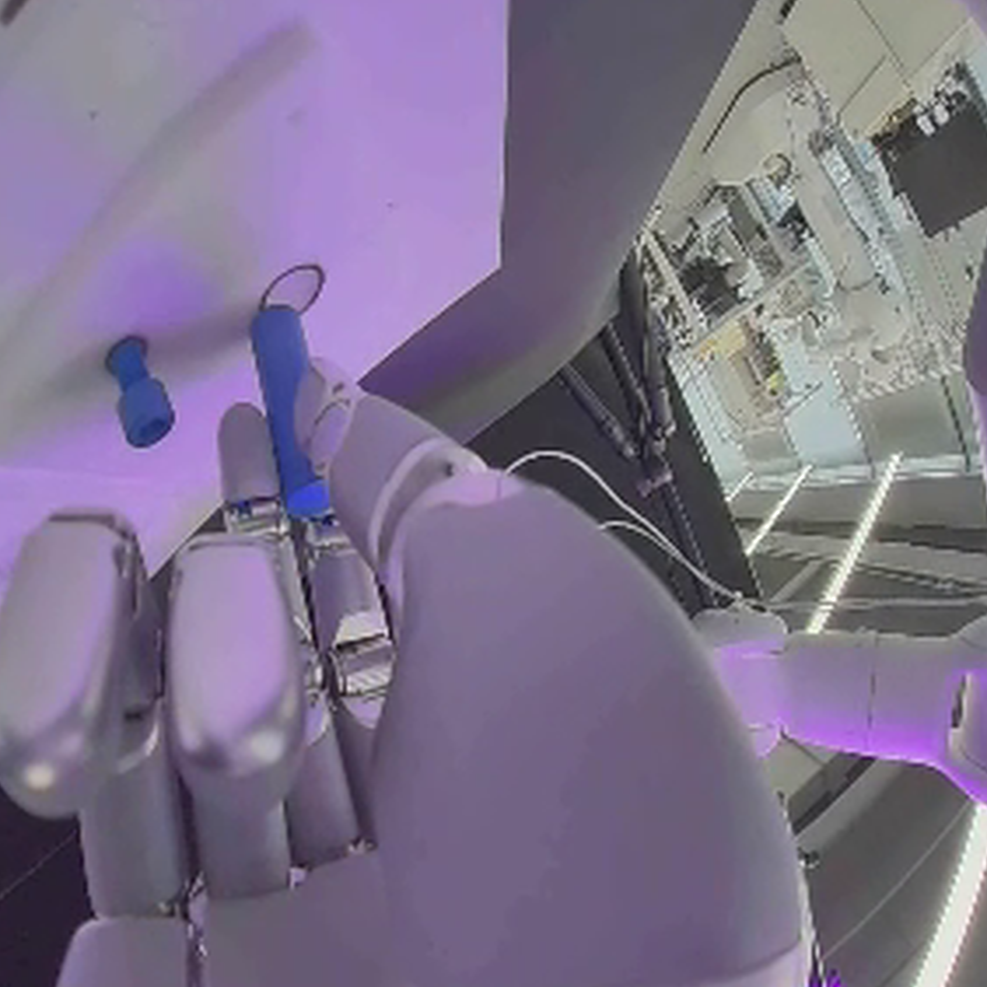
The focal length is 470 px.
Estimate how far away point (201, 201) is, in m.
0.083
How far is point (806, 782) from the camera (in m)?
2.908
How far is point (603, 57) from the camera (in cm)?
12.2
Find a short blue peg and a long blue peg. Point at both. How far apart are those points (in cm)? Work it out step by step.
Short blue peg: at (138, 390), depth ≈ 9.5 cm
Long blue peg: at (281, 407), depth ≈ 12.5 cm
Difference in the image plane ≈ 2.7 cm
Depth difference = 12.5 - 9.5 = 3.0 cm
Distance = sqrt(difference in the image plane^2 + depth difference^2) = sqrt(2.7^2 + 3.0^2) = 4.0 cm
